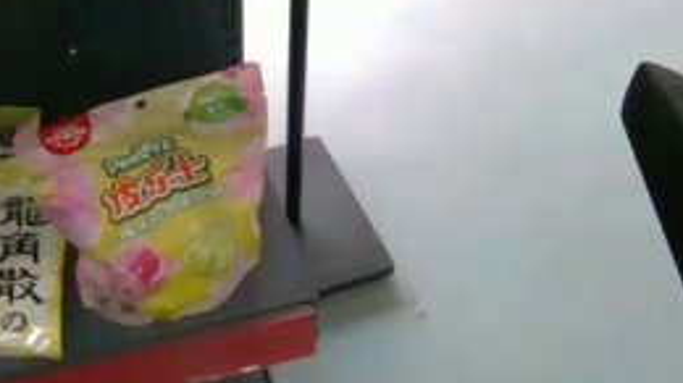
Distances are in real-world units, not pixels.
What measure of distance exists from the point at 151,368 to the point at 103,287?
84mm

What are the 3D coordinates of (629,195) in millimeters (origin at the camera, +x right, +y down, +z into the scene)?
(524, 3, 1695)

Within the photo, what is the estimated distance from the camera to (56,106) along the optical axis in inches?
33.40

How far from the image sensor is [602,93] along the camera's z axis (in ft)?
6.214

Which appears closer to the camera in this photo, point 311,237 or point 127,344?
point 127,344

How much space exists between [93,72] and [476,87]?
1.163 meters

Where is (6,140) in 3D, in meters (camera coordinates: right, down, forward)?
(-0.317, -0.047, 0.781)

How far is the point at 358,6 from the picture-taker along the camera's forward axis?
201.4cm

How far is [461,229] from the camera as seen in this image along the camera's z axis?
5.270 ft

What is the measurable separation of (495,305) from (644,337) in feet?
0.784

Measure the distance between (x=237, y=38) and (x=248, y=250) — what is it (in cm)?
26.5

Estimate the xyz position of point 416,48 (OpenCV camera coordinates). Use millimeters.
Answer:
(160, -320, 1940)

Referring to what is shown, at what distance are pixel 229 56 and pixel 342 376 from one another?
0.669 meters

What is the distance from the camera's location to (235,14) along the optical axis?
860mm

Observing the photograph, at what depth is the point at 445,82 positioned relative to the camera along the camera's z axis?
73.58 inches

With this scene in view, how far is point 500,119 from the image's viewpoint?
5.942 feet

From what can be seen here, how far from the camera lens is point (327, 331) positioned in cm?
143.1

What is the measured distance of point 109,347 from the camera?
2.248 feet

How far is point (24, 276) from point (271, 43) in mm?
1320
